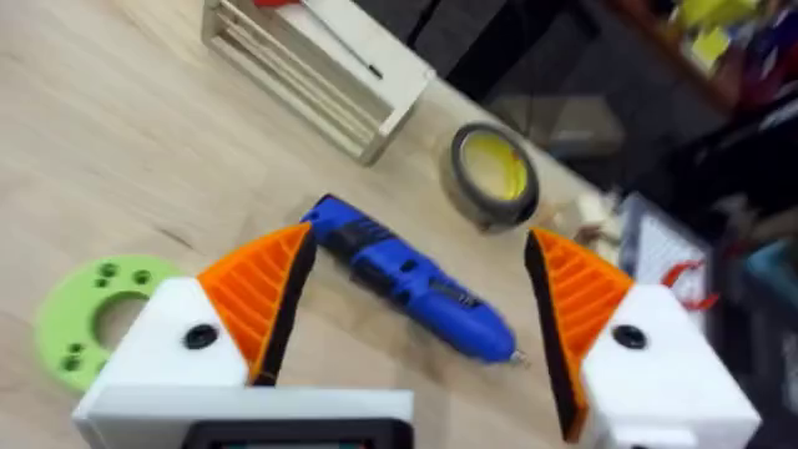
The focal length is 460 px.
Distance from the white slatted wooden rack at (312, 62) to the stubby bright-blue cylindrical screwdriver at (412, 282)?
That's roughly 211 mm.
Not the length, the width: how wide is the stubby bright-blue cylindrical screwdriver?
About 47 mm, judging by the image.
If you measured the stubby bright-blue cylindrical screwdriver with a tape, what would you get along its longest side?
206 mm end to end.
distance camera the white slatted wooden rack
It's 402 mm away.
